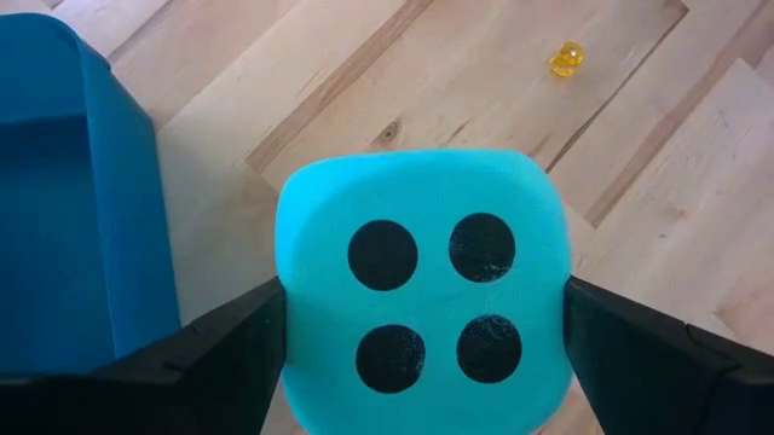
1. What's nearer the fingertips, the teal die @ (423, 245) or the blue tray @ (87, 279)?
a. the blue tray
b. the teal die
b
